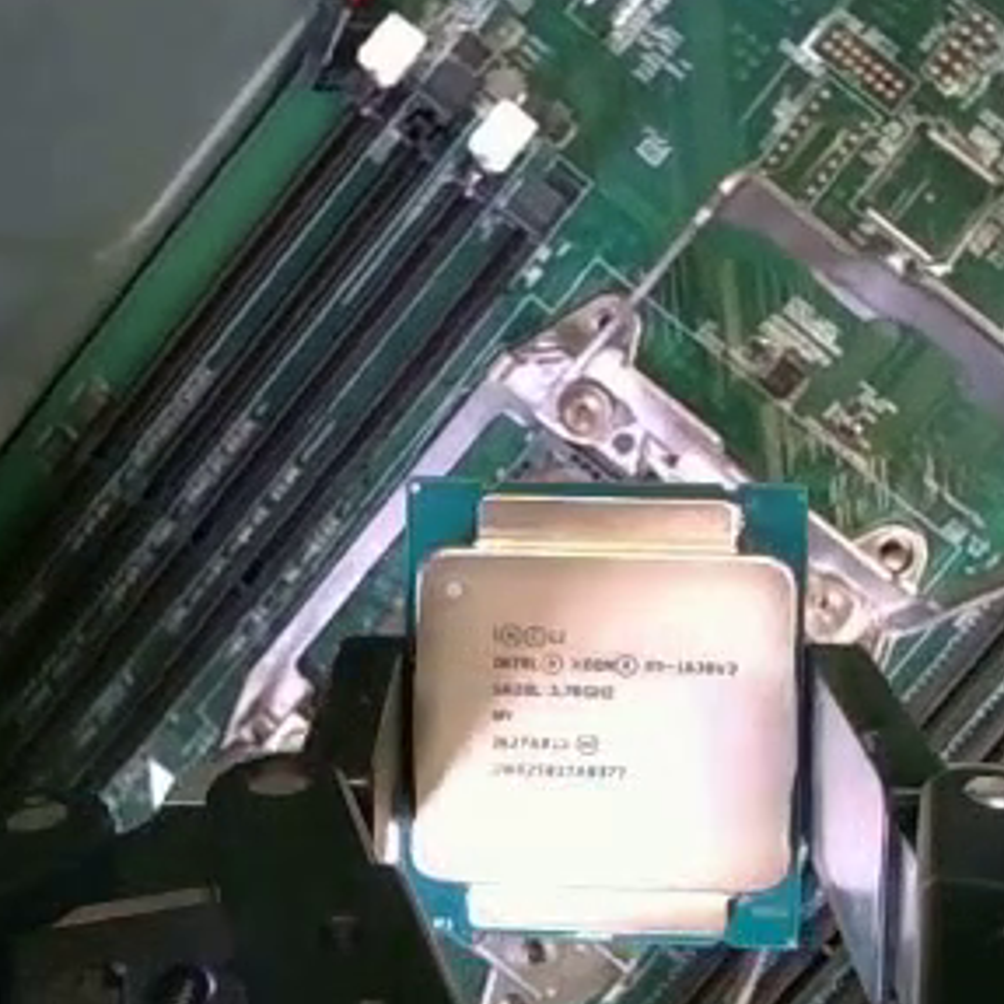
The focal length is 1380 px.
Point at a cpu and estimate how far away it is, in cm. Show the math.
Position in the image: (606, 694)
Edges: (601, 488), (601, 939)
Span in the image = 939 - 488 = 451 px
Real span ≈ 4.6 cm
Depth = focal length × real span / span in the image = 1380 × 4.6 / 451 = 14.1 cm
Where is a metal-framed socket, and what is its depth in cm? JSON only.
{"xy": [613, 404], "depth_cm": 20.7}
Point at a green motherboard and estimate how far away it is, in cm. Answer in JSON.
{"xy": [921, 183], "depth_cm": 21.0}
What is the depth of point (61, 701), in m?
0.221
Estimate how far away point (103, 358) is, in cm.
22.1
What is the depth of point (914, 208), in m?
0.210
